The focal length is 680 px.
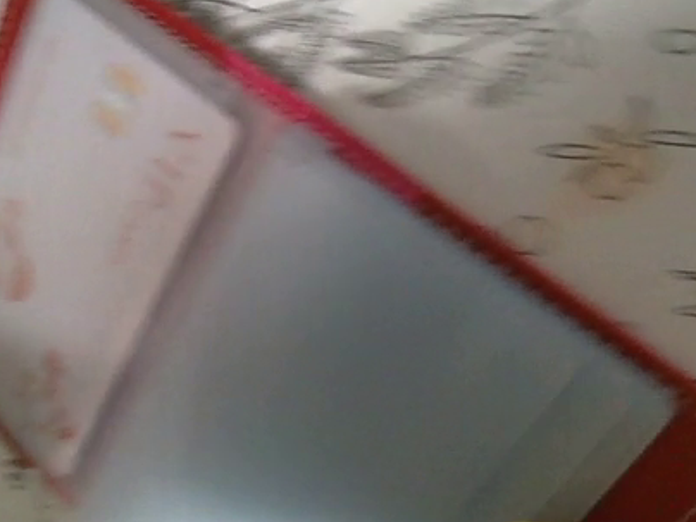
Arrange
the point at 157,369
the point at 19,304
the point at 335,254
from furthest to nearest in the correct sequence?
the point at 19,304
the point at 157,369
the point at 335,254

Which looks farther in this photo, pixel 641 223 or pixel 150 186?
pixel 150 186

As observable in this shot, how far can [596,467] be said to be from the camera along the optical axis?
3.72 inches

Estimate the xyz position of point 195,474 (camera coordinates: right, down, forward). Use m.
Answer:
(-0.030, 0.042, 0.129)

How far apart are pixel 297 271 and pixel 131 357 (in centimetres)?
4.6

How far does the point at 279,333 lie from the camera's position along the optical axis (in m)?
0.118

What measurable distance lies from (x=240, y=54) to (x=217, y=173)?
2.1 centimetres

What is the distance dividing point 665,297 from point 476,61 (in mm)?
42

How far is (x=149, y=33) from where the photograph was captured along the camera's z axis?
0.129 metres

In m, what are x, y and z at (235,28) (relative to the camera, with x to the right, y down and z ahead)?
(-0.020, -0.041, 0.119)

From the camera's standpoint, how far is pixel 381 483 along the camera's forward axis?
11.0cm

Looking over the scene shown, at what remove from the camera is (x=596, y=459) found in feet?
0.310

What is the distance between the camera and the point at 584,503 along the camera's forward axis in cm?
9.6

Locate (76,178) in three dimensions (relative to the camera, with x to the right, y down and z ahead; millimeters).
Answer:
(-58, -18, 141)

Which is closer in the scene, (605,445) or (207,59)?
(605,445)

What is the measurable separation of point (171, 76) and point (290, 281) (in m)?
0.046

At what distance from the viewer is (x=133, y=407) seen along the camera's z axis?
13.7cm

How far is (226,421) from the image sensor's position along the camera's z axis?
0.410 ft

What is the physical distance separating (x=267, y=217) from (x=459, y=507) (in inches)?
2.27

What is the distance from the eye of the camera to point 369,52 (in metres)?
0.108

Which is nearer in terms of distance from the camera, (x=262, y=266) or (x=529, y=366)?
(x=529, y=366)

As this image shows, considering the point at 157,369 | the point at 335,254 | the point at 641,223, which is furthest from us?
the point at 157,369
